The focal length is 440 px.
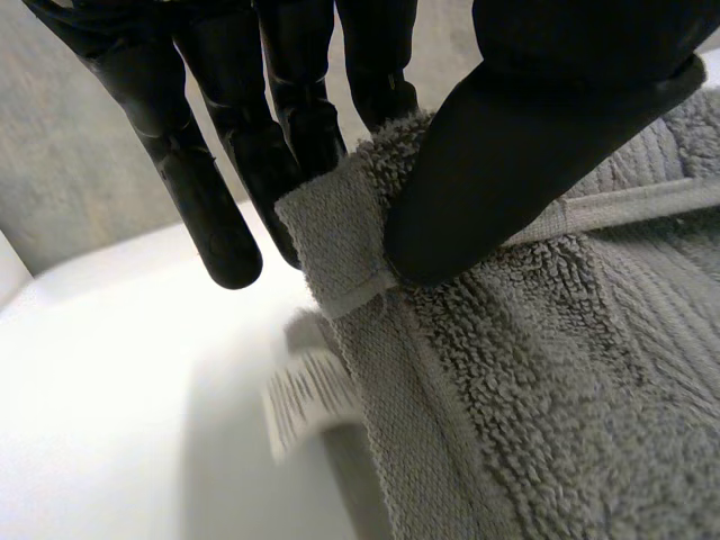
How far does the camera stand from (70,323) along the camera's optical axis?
360 mm

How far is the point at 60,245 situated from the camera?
0.52 metres

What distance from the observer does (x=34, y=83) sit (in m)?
0.46

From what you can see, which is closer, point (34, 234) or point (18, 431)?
point (18, 431)

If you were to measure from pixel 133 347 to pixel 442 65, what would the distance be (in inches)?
19.11

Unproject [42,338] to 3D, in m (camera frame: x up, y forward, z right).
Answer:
(-0.051, 0.350, -0.255)

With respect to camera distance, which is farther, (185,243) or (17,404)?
(185,243)

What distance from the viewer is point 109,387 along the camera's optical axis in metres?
0.26

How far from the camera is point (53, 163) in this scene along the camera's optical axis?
489 mm

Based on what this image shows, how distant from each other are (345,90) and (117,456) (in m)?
0.46

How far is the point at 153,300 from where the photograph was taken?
1.166 ft

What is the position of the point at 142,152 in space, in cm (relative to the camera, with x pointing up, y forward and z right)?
(14.1, 50.8, -25.3)

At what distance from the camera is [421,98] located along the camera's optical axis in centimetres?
57.0

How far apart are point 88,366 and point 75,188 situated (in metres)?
0.30

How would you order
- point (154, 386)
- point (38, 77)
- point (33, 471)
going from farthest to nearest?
point (38, 77) → point (154, 386) → point (33, 471)

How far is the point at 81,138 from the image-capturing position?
48.7 cm

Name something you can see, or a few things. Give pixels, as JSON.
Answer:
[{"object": "white label", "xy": [306, 393]}]

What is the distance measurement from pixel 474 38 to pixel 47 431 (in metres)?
0.59
